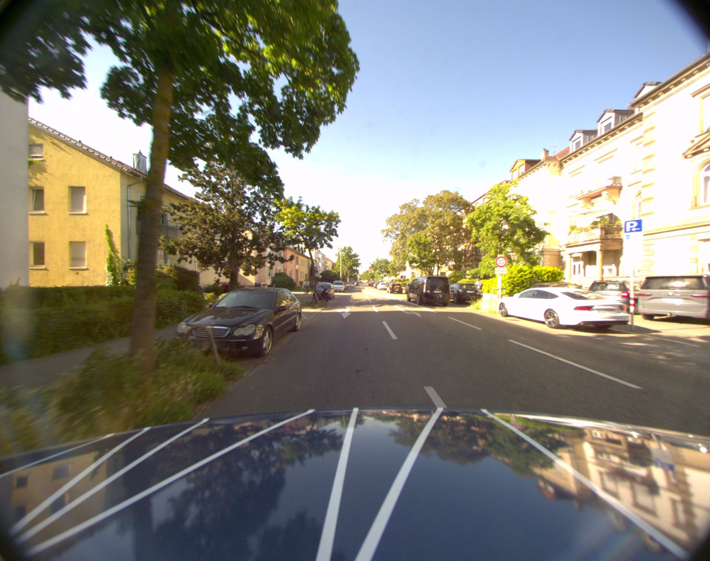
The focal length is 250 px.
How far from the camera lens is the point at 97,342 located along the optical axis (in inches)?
236

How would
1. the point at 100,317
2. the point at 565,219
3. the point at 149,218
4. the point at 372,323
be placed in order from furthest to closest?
the point at 565,219
the point at 372,323
the point at 100,317
the point at 149,218

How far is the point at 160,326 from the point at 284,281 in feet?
97.7

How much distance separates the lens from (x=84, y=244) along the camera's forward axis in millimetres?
14364

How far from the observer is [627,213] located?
18.0m

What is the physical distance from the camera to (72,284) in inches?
563

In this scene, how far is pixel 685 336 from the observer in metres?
8.09

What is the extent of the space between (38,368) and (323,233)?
38.9 feet

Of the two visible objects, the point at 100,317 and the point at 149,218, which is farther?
the point at 100,317

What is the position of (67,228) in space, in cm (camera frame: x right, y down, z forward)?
(-1650, -315, 1424)

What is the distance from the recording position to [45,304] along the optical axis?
9.63m

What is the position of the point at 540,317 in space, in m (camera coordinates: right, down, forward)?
(6.79, 1.27, 9.17)

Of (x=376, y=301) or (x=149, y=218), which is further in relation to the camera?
(x=376, y=301)

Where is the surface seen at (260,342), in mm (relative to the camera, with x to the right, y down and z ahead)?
(-1918, 1184, 5004)

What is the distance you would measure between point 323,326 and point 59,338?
6.61 metres

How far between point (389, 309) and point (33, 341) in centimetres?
1305

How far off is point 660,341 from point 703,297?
11.3 ft

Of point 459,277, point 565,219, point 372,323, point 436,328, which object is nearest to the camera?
point 436,328

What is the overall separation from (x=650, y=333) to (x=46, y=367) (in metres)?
16.6

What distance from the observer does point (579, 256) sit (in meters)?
21.8

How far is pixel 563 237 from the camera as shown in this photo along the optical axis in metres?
23.6

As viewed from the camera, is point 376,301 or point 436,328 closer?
point 436,328

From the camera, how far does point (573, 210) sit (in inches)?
886
